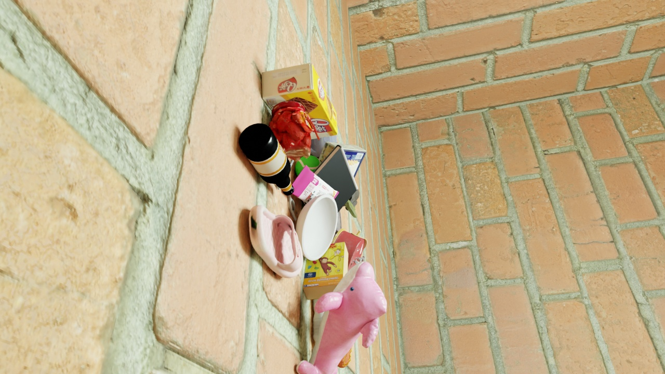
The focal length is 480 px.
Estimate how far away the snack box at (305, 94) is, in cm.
104.8
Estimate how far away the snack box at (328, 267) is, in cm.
107.8
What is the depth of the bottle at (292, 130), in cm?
95.5
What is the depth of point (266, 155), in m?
0.824
